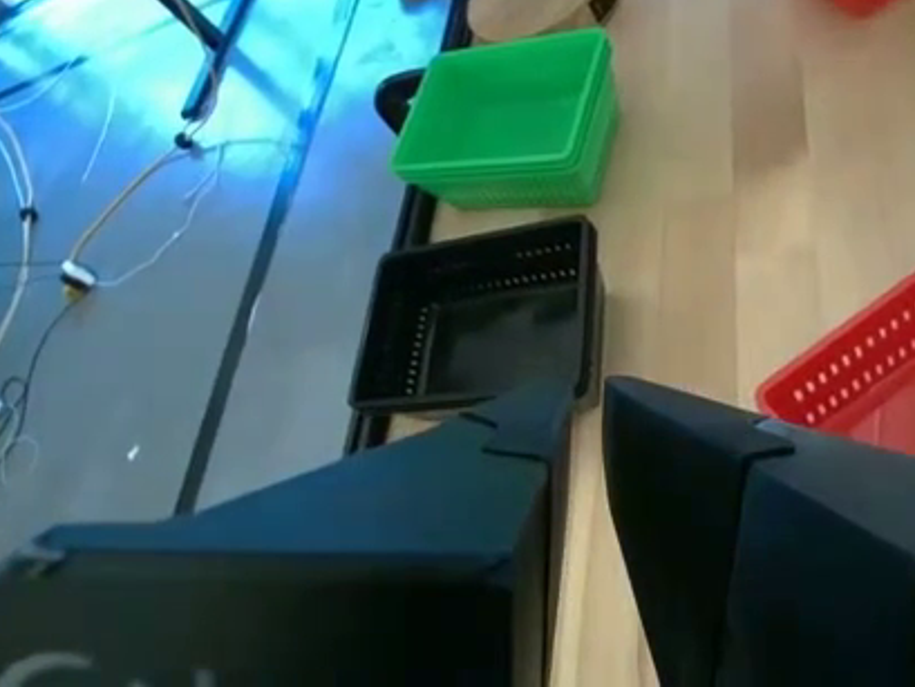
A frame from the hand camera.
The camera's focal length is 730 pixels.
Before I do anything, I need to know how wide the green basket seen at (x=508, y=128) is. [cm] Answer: 16.1 centimeters
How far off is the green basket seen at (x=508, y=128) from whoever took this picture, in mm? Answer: 580 millimeters
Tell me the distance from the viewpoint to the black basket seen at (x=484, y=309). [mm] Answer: 512 millimeters
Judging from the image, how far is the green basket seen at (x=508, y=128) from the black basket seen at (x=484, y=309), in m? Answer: 0.159 meters
